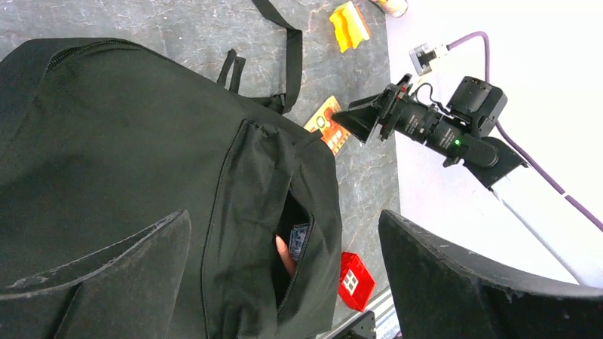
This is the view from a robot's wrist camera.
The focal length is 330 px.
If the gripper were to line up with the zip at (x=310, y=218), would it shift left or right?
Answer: right
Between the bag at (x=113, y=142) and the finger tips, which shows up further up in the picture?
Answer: the bag at (x=113, y=142)
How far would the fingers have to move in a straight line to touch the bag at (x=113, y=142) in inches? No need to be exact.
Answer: 7
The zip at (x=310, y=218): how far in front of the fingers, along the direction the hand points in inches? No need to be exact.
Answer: 4
